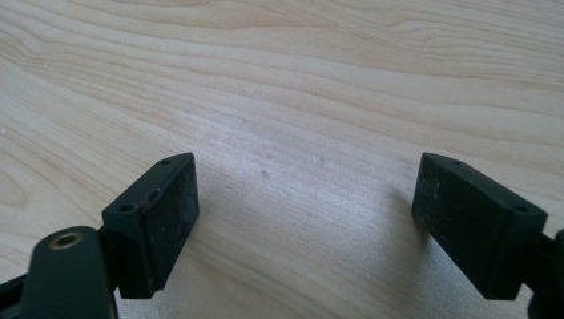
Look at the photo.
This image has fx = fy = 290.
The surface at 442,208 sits 3.1 inches from the camera.
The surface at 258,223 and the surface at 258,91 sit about 2.3 inches from each other.
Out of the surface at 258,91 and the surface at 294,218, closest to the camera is the surface at 294,218.
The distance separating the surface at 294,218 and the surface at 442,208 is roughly 1.8 inches.
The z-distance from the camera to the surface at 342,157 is 4.5 inches.
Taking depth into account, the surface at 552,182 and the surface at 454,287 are 2.3 inches apart.
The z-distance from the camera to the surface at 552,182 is 4.3 inches.
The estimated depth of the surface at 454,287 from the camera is 3.6 inches.
